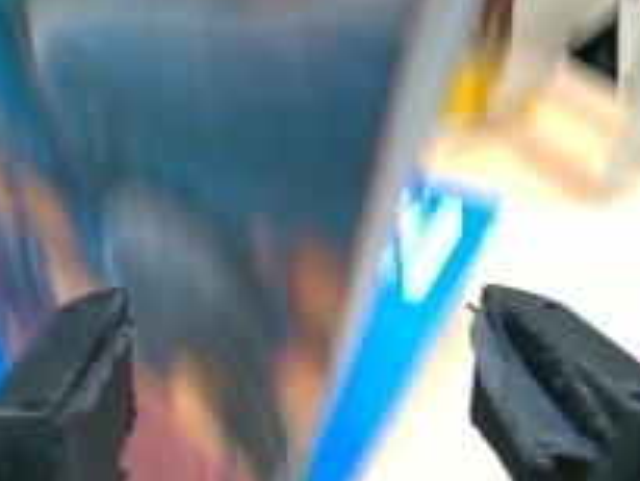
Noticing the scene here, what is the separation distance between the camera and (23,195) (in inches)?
6.51

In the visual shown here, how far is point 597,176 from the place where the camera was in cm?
42.3

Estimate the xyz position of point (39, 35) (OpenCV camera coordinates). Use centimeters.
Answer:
(-5.7, -4.1, 13.4)

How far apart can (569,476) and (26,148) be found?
135 mm

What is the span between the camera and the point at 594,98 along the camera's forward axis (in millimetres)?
510

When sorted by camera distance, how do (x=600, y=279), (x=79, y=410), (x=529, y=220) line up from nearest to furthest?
(x=79, y=410) → (x=600, y=279) → (x=529, y=220)

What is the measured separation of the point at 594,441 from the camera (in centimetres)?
7.2

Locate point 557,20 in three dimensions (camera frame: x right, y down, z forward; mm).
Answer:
(131, -122, 404)

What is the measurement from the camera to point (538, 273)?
333 millimetres

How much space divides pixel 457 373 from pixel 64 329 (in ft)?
0.703

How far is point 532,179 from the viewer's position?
405 mm

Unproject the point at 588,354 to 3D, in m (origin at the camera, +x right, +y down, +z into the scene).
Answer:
(0.030, 0.013, 0.079)

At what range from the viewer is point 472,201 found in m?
0.283

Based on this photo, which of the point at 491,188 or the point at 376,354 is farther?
the point at 491,188

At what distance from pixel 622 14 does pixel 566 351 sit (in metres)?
0.386

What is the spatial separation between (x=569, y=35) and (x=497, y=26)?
0.200ft

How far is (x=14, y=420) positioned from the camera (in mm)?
62

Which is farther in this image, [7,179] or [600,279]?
[600,279]

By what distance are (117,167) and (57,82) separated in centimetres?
2.1

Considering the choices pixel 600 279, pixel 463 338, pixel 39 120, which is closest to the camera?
pixel 39 120

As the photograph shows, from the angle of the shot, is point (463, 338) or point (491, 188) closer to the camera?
point (463, 338)

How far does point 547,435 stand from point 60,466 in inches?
2.03

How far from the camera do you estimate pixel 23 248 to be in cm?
17.7
